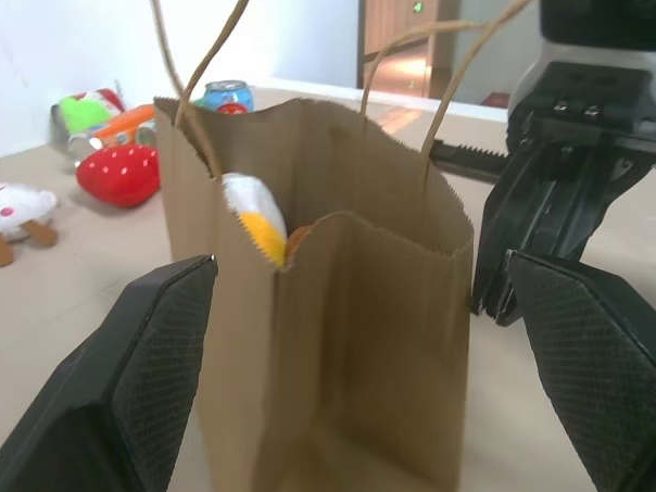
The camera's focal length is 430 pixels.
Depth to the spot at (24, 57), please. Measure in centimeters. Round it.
59 centimeters

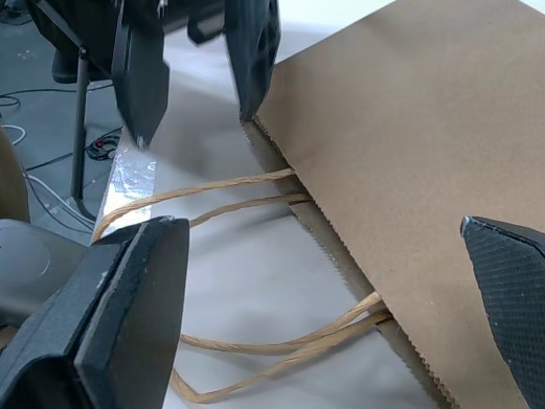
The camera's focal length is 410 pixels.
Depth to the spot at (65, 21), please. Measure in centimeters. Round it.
86 centimeters

